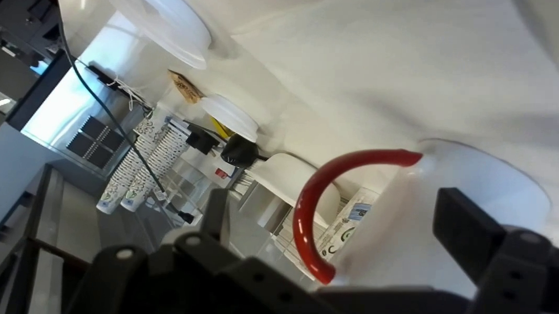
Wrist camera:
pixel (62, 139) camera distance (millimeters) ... 1967
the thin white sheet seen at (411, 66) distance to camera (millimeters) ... 162
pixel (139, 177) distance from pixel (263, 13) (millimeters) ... 1199
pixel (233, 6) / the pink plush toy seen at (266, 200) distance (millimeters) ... not in this picture
